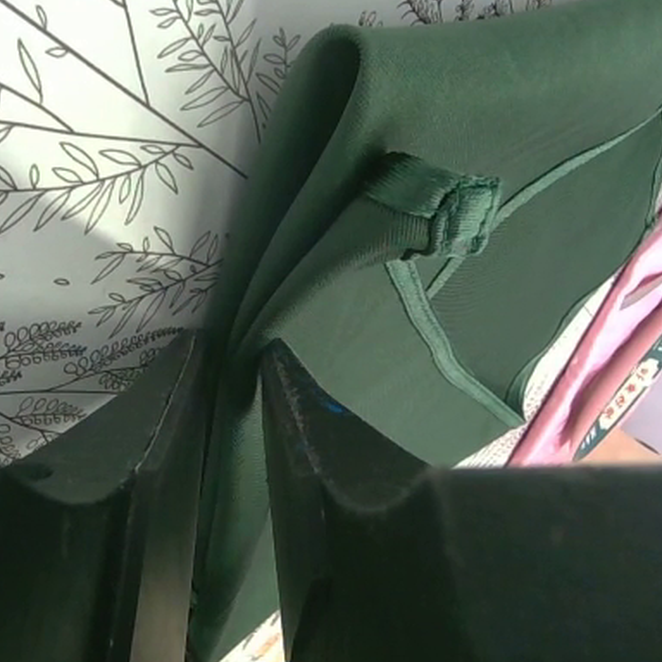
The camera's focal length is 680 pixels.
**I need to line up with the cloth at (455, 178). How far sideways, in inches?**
right 1.6 in

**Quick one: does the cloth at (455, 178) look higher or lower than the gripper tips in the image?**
higher

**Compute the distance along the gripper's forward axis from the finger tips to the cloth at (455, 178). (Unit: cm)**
roughly 1.0 cm

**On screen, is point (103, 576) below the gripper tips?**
yes

